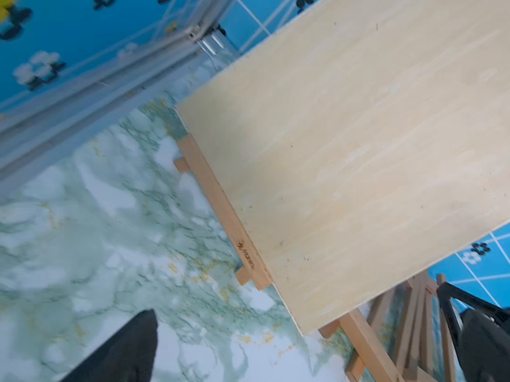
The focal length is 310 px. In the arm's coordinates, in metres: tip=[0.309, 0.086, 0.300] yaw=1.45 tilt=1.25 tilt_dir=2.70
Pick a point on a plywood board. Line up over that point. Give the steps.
Plywood board: at (463, 82)
Where the gripper would land: (59, 379)
Offset right in the image: about 0.193 m
Offset up in the image: about 0.227 m
Image right, in the arm's axes = (cos(yaw), sin(yaw)) = (cos(1.45), sin(1.45)) = (0.121, 0.993)
Image up, in the arm's axes = (-sin(yaw), cos(yaw)) = (-0.993, 0.121)
Move = offset right * image right + offset up * image up = 0.193 * (0.121, 0.993) + 0.227 * (-0.993, 0.121) = (-0.202, 0.219) m
Goal = tip + move = (0.309, 0.086) + (-0.202, 0.219) = (0.107, 0.305) m
Length of the move = sqrt((-0.202)^2 + 0.219^2) = 0.298 m
Lined up before moving (within 0.02 m)? 0.298 >= 0.02, so no
